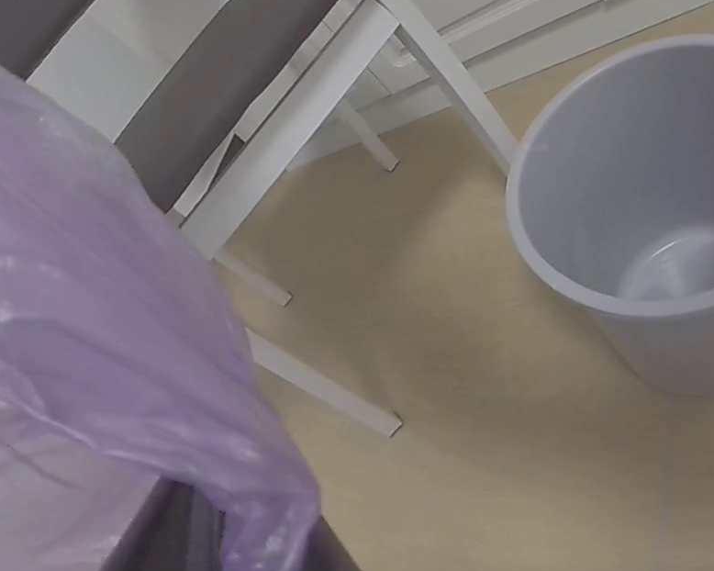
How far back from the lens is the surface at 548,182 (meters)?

About 0.404 m.

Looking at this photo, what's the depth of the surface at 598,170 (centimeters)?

It's 42.7 cm away.

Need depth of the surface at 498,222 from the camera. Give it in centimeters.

68.8 cm from the camera.

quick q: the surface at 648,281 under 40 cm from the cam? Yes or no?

No.

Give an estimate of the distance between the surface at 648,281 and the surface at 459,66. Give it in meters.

Somewhere around 0.302 m.

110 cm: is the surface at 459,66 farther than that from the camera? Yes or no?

No.

